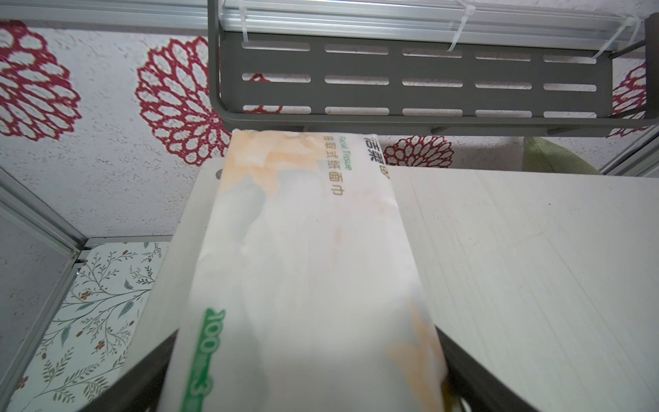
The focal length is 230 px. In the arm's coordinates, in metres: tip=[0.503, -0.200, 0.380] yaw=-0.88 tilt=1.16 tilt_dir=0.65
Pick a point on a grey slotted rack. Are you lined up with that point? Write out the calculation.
Grey slotted rack: pixel (410, 96)
Spot straight below the gripper: (309, 346)
Gap right in the picture: about 0.106 m
Gap up in the picture: about 0.220 m
Picture right, in the arm's axes = (cos(yaw), sin(yaw)) = (cos(-0.88), sin(-0.88)) = (0.637, -0.771)
Picture up, in the arm's axes = (-sin(yaw), cos(yaw)) = (0.771, 0.637)
Move = gap right * picture right + gap up * picture up = 0.106 * (0.637, -0.771) + 0.220 * (0.771, 0.637) = (0.237, 0.058) m
Goal = tip + move = (0.503, -0.200) + (0.237, 0.058) = (0.740, -0.142) m
Distance to move = sqrt(0.237^2 + 0.058^2) = 0.244 m
Lined up (within 0.02 m)? 0.244 >= 0.02, so no
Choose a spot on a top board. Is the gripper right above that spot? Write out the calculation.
Top board: pixel (534, 267)
Spot straight below the gripper: (309, 346)
Gap right in the picture: about 0.144 m
Gap up in the picture: about 0.042 m
Picture right, in the arm's axes = (cos(yaw), sin(yaw)) = (cos(-0.88), sin(-0.88)) = (0.637, -0.771)
Picture up, in the arm's axes = (-sin(yaw), cos(yaw)) = (0.771, 0.637)
Move = gap right * picture right + gap up * picture up = 0.144 * (0.637, -0.771) + 0.042 * (0.771, 0.637) = (0.124, -0.084) m
Goal = tip + move = (0.503, -0.200) + (0.124, -0.084) = (0.627, -0.284) m
Distance to move = sqrt(0.124^2 + (-0.084)^2) = 0.150 m
Lined up (within 0.02 m)? 0.150 >= 0.02, so no
